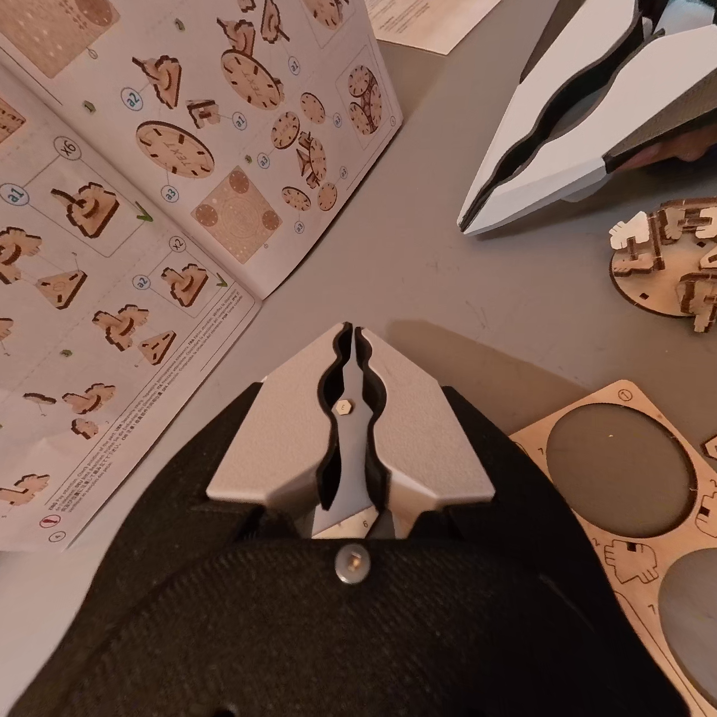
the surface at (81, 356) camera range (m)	0.145
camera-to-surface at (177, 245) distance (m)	0.156
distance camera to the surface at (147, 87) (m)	0.130
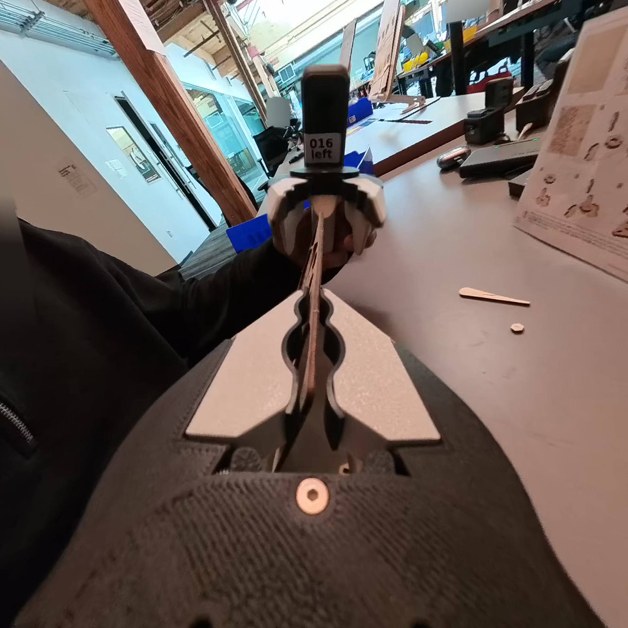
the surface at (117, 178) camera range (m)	3.553
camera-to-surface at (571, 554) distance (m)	0.126
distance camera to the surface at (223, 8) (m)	4.560
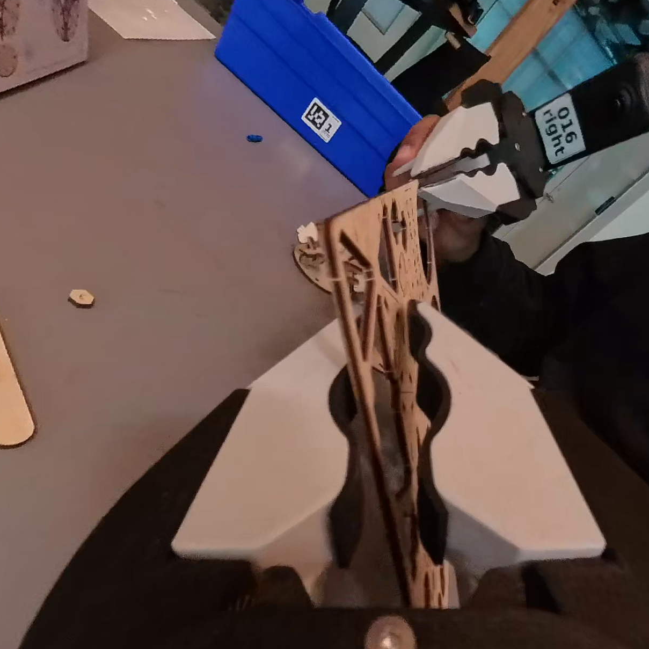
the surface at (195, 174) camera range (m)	0.330
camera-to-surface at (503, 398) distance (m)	0.087
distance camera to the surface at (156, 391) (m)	0.188
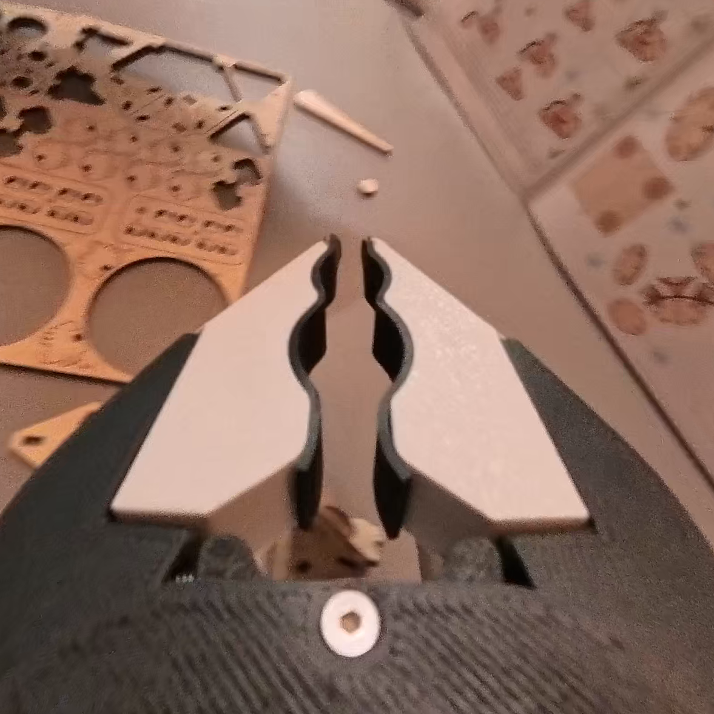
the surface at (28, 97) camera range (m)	0.211
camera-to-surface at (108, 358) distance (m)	0.187
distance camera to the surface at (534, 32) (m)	0.242
